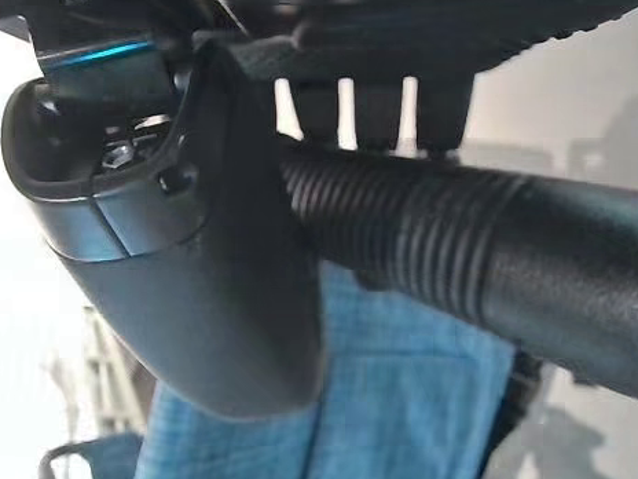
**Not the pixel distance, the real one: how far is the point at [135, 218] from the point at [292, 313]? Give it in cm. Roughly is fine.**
approximately 4 cm

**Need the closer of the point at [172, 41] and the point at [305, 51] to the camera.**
the point at [172, 41]

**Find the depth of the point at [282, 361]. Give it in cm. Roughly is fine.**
approximately 9 cm

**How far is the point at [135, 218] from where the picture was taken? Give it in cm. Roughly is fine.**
approximately 6 cm

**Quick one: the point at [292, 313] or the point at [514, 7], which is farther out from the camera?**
the point at [292, 313]

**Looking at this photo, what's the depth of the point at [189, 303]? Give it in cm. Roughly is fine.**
approximately 7 cm

